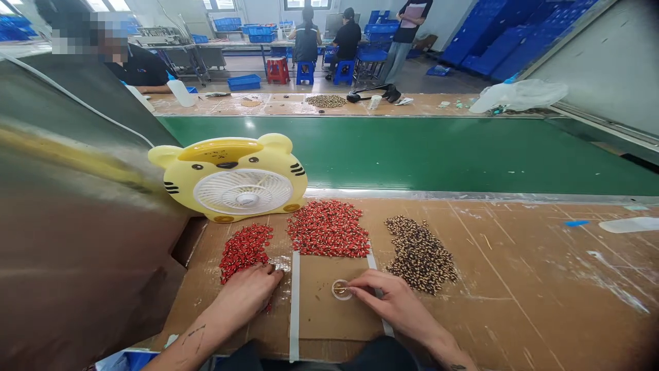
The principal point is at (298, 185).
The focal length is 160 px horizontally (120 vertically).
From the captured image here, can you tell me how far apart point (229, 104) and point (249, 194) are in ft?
3.149

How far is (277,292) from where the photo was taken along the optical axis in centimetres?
32.8

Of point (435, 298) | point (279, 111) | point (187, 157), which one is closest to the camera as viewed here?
point (187, 157)

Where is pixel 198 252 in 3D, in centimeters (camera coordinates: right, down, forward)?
(-23.6, 21.2, 38.2)

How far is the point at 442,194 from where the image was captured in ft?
1.594

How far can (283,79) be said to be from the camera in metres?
2.874

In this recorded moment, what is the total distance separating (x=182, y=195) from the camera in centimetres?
29.0

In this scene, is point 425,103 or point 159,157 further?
point 425,103

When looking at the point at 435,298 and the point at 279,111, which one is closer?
the point at 435,298

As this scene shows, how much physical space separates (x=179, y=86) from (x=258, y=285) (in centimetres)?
117.5

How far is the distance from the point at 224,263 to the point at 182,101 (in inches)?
43.94

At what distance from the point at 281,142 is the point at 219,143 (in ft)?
0.288

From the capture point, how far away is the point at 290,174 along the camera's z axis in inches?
11.44

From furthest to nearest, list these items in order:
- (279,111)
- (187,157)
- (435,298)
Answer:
(279,111) → (435,298) → (187,157)

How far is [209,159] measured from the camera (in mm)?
229

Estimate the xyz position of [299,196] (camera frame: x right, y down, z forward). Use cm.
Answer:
(0.2, 3.6, 37.0)

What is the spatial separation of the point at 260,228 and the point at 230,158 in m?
0.265

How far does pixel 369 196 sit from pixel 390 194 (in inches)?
2.65

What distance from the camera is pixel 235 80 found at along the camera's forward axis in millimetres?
2732

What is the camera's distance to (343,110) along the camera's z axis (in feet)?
2.883

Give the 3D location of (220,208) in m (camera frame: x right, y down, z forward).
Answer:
(-0.166, 0.067, 0.344)

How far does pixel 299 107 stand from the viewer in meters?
0.901
